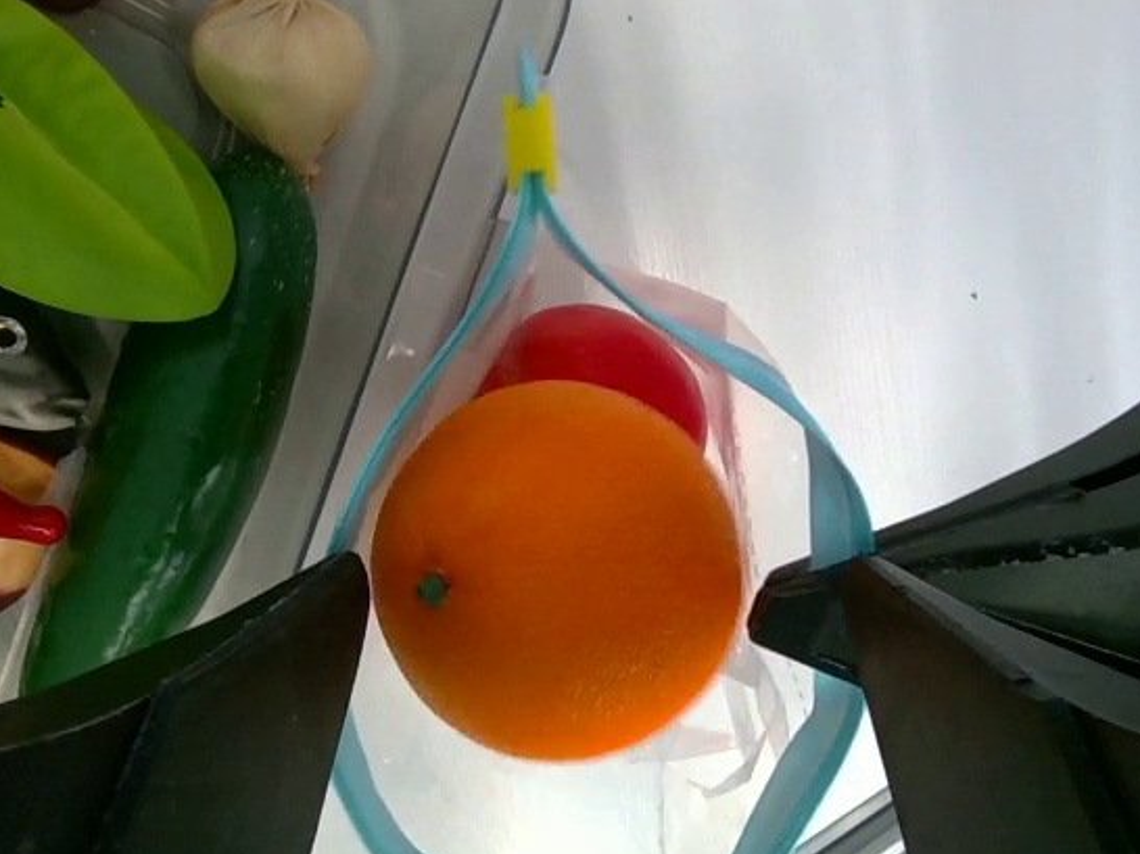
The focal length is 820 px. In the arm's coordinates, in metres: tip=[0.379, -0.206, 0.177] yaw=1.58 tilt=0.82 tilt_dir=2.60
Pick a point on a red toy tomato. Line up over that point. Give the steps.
Red toy tomato: pixel (587, 343)
Where the gripper would land: (610, 576)
Error right in the picture ≈ 0.044 m, ignoring height (the point only appears left of the landing spot because of the viewpoint)
Error up in the picture ≈ 0.039 m
Picture right, in the arm's axes = (cos(yaw), sin(yaw)) = (cos(1.58), sin(1.58)) = (-0.009, 1.000)
Picture up, in the arm's axes = (-sin(yaw), cos(yaw)) = (-1.000, -0.009)
Move = error right * picture right + error up * picture up = 0.044 * (-0.009, 1.000) + 0.039 * (-1.000, -0.009) = (-0.039, 0.044) m
Goal = tip + move = (0.379, -0.206) + (-0.039, 0.044) = (0.340, -0.162) m
Length of the move = sqrt((-0.039)^2 + 0.044^2) = 0.059 m
Lined up to begin with (within 0.02 m)? 0.059 >= 0.02, so no
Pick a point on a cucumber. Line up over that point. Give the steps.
Cucumber: pixel (188, 427)
Where the gripper would land: (610, 576)
Error right in the picture ≈ -0.064 m
Error up in the picture ≈ 0.017 m
Picture right, in the arm's axes = (cos(yaw), sin(yaw)) = (cos(1.58), sin(1.58)) = (-0.009, 1.000)
Picture up, in the arm's axes = (-sin(yaw), cos(yaw)) = (-1.000, -0.009)
Move = error right * picture right + error up * picture up = -0.064 * (-0.009, 1.000) + 0.017 * (-1.000, -0.009) = (-0.016, -0.064) m
Goal = tip + move = (0.379, -0.206) + (-0.016, -0.064) = (0.363, -0.270) m
Length of the move = sqrt((-0.016)^2 + (-0.064)^2) = 0.066 m
Lined up to begin with (within 0.02 m)? 0.066 >= 0.02, so no
